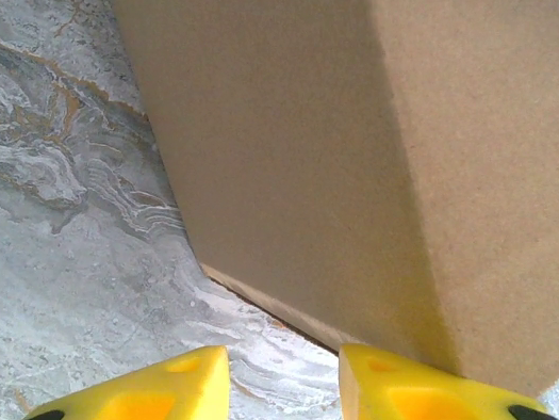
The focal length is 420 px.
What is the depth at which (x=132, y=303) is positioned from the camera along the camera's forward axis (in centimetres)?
19.8

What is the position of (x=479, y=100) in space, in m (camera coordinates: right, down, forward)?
(0.034, -0.019, 0.071)

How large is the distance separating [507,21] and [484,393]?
63 mm

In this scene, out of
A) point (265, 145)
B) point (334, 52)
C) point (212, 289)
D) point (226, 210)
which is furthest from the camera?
point (212, 289)

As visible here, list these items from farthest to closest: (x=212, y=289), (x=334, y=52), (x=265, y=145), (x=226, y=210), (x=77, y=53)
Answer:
(x=212, y=289) > (x=77, y=53) > (x=226, y=210) > (x=265, y=145) > (x=334, y=52)

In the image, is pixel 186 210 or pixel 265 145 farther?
pixel 186 210

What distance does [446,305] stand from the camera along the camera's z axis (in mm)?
70

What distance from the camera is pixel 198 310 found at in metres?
0.215

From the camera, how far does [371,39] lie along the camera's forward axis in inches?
2.49

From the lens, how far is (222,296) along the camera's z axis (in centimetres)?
22.1

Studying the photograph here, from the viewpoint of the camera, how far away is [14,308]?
0.571ft

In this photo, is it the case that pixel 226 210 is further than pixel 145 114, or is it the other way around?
pixel 145 114

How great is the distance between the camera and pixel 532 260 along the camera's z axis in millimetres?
80

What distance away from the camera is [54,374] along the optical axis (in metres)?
0.182

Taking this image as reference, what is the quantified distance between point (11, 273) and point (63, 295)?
0.023 metres

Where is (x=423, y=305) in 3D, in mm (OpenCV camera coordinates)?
(25, 17, 73)

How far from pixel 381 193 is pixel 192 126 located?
9.1cm

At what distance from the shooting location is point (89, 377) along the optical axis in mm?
189

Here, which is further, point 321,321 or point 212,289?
point 212,289

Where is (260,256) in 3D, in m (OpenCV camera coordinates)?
(-0.006, 0.015, 0.133)

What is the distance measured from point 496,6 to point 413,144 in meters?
0.030

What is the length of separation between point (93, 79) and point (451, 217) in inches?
6.92

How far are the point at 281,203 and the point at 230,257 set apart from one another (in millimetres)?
60
